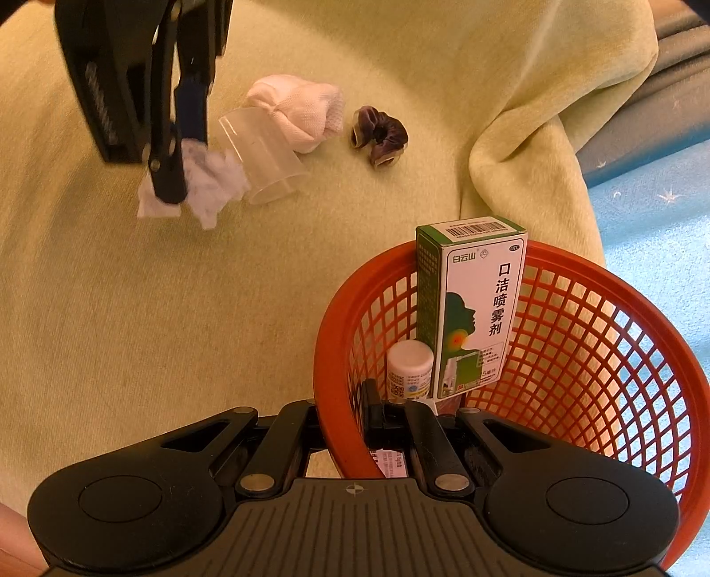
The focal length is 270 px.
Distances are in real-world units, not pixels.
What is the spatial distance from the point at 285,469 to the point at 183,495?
1.03 inches

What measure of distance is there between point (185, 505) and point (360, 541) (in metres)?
0.037

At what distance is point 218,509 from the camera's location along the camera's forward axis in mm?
42

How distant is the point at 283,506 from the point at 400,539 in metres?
0.025

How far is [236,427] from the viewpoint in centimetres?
7.5

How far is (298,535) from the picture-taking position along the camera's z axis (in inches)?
1.57

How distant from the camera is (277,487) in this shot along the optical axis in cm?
5.2

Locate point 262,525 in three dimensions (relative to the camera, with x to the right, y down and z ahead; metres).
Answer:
(-0.018, 0.043, 0.041)

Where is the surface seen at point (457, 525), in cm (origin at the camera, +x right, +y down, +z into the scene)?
(2.0, 4.3, 4.0)

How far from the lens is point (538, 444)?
6.2 cm

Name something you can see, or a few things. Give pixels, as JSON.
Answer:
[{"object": "small white-capped bottle", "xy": [410, 371]}, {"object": "green-and-white box", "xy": [474, 306]}, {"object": "orange mesh basket", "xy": [599, 337]}]

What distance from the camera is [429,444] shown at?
0.225ft

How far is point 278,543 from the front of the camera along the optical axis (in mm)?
37

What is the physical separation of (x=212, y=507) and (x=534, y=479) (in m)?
0.073

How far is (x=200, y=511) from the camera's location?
0.040 meters
